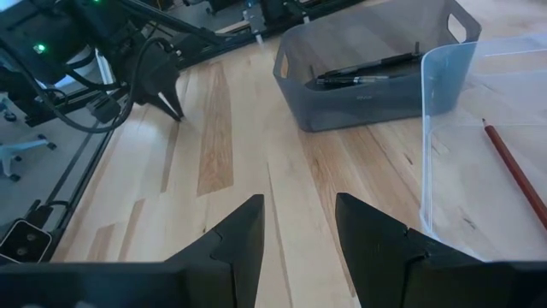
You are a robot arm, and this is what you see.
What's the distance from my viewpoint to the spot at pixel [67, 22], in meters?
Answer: Estimated at 0.303 meters.
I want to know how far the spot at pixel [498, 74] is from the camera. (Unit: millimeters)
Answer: 311 millimeters, roughly.
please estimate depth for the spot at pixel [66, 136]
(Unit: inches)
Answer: It's roughly 106.7 inches from the lens.
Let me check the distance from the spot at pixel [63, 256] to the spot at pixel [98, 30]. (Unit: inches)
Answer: Estimated: 10.6 inches.
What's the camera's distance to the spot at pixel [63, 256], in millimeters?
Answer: The depth is 320 millimeters.
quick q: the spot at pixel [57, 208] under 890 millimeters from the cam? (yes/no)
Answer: Yes.
